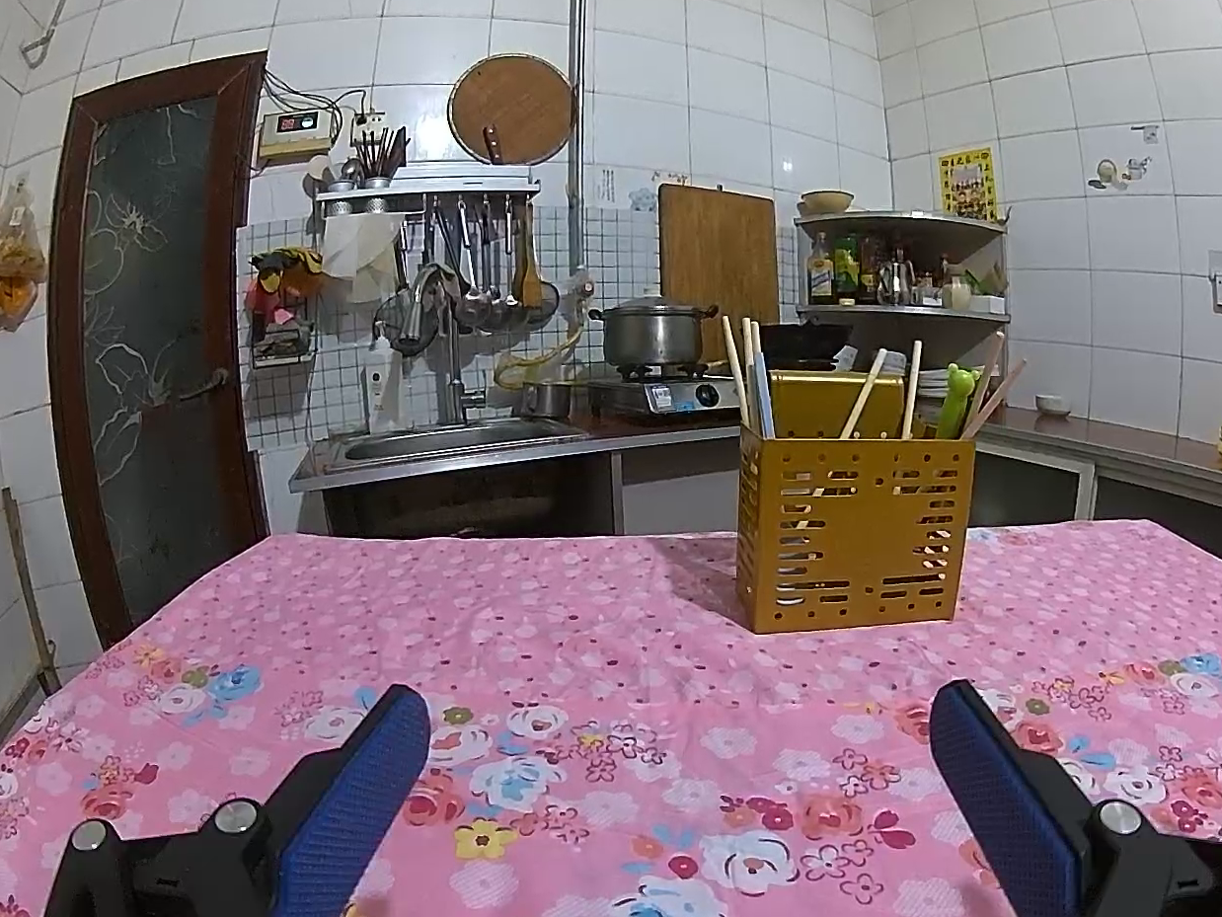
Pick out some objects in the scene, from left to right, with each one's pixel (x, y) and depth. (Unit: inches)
1. metal sink: [439, 441]; 49.6 in
2. wooden cutting board: [506, 109]; 54.1 in
3. silver cooking pot: [546, 400]; 60.0 in
4. gas stove: [613, 395]; 56.1 in
5. silver cooking pot: [649, 331]; 54.7 in
6. wooden cutting board: [718, 247]; 70.5 in

